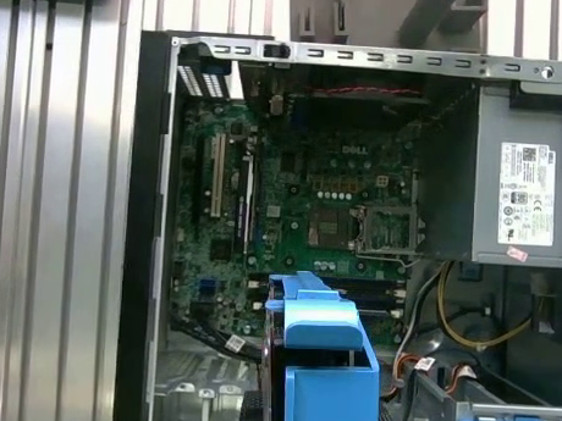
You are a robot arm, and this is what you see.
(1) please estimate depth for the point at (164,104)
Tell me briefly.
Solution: Approximately 358 millimetres.
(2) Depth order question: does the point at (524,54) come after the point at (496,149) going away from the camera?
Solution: yes
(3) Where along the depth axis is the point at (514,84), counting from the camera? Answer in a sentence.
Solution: The point at (514,84) sits about 369 millimetres away.
